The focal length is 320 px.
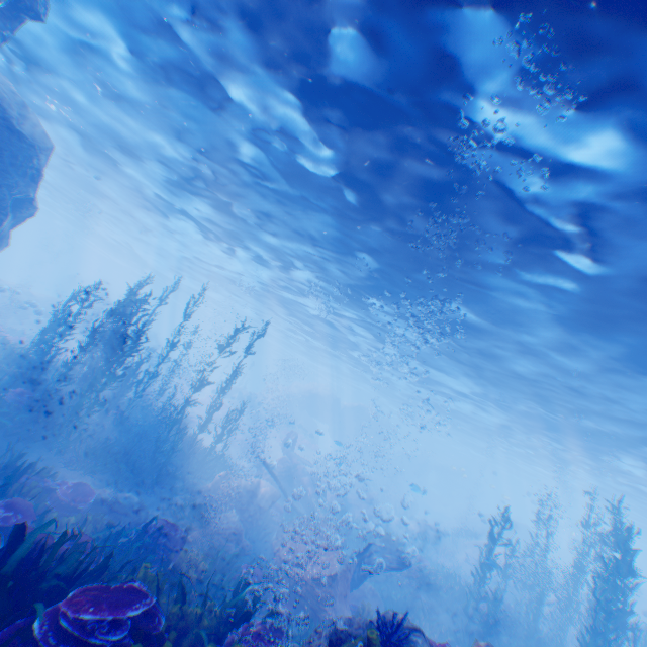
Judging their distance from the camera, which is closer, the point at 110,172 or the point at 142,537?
the point at 142,537

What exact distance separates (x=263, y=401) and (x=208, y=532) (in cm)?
2802

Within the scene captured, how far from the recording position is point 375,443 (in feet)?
142

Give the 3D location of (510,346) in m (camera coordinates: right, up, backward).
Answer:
(9.00, -1.10, -15.60)

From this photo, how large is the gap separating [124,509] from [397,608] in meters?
12.6

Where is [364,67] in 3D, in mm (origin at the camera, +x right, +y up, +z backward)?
(917, 5740, -7246)

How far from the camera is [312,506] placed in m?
19.3

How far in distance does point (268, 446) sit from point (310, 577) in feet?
75.0

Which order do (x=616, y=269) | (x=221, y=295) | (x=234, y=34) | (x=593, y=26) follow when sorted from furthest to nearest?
1. (x=221, y=295)
2. (x=616, y=269)
3. (x=234, y=34)
4. (x=593, y=26)

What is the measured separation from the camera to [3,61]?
15.0m

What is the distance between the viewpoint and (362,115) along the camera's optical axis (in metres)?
8.36

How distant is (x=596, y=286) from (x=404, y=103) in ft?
25.3

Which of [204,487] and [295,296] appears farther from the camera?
[295,296]

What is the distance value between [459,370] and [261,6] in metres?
21.2

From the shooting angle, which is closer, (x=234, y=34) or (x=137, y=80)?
(x=234, y=34)

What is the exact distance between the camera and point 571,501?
52906 mm

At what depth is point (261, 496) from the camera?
13984 millimetres

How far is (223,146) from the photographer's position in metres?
12.5

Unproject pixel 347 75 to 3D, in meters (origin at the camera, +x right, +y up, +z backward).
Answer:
(0.56, 5.83, -7.61)

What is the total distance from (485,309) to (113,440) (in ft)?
56.7

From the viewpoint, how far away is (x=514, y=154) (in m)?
7.34

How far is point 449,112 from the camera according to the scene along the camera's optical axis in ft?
23.7

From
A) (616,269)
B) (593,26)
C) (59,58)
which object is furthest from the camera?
(59,58)
